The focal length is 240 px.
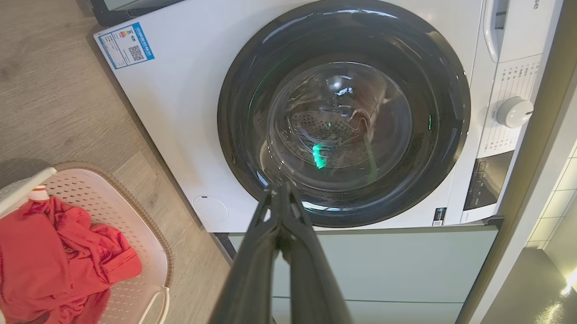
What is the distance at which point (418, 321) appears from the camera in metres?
0.96

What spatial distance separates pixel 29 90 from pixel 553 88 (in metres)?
0.88

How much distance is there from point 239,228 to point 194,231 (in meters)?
0.15

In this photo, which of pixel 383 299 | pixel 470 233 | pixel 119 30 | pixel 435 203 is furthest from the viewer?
pixel 383 299

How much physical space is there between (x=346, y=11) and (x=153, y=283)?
56.3 cm

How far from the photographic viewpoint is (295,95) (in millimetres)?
477

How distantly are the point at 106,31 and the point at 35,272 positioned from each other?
43.9 cm

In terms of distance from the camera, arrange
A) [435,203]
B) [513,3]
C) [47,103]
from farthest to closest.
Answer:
1. [435,203]
2. [47,103]
3. [513,3]

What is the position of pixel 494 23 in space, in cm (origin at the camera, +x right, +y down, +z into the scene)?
(30.5, -20.5, 34.1)

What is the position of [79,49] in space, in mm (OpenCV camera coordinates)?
(-426, -229, 467)

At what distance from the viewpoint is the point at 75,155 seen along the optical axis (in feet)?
1.45

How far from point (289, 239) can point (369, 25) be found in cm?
37.5

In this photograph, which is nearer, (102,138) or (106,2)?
(106,2)

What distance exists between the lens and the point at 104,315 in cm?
40.2

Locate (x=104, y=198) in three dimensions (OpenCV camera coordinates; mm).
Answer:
(-300, 59, 384)

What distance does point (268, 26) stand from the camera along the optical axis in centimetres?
37.9

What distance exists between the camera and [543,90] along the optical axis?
0.40m

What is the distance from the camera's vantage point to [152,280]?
1.446ft

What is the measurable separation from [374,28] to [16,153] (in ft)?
1.94

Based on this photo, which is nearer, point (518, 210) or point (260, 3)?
point (260, 3)

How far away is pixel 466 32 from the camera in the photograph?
1.158ft

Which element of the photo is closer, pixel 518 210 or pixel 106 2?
pixel 106 2

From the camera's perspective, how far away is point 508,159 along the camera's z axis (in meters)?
0.47
